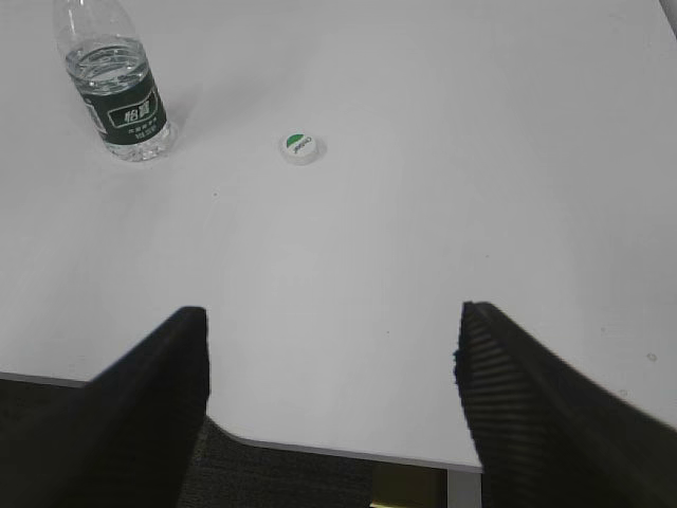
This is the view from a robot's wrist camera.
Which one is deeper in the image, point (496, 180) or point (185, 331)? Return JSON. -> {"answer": "point (496, 180)"}
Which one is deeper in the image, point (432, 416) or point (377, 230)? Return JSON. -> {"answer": "point (377, 230)"}
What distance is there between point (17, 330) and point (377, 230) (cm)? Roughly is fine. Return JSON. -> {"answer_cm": 27}
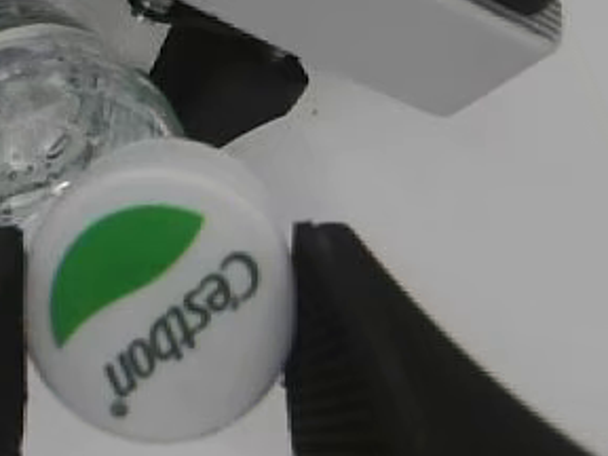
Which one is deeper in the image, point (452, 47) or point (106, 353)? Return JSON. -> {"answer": "point (452, 47)"}
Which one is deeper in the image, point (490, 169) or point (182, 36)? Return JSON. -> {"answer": "point (490, 169)"}
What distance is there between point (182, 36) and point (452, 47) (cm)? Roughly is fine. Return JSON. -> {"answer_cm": 10}
